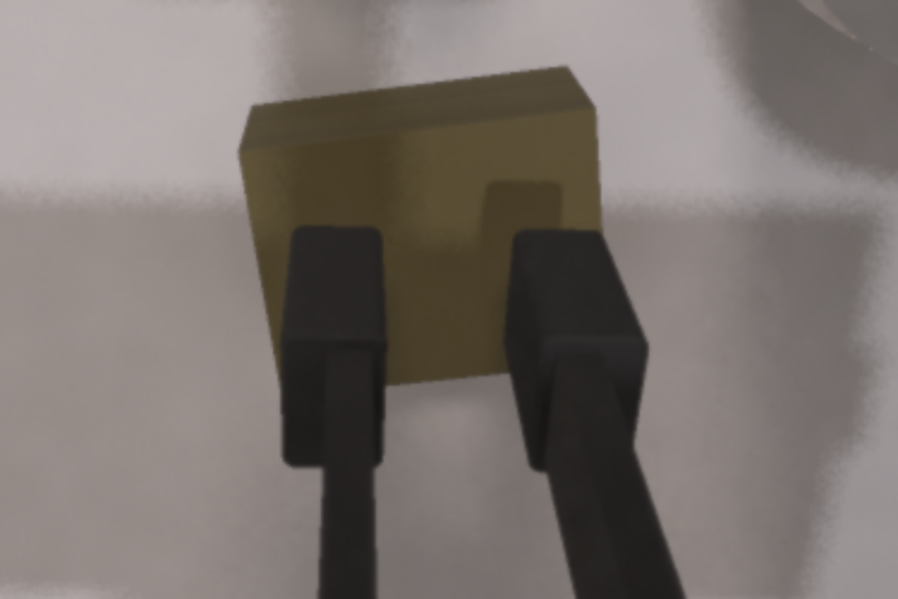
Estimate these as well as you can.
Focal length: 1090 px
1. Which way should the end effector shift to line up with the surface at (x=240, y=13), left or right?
left
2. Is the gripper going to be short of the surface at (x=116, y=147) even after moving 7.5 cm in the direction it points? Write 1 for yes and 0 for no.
0
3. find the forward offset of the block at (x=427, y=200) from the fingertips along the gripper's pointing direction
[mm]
19
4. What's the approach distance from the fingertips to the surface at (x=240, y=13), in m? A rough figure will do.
0.04
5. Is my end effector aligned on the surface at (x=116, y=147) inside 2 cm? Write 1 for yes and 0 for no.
0
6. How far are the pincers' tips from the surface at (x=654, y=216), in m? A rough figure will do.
0.05
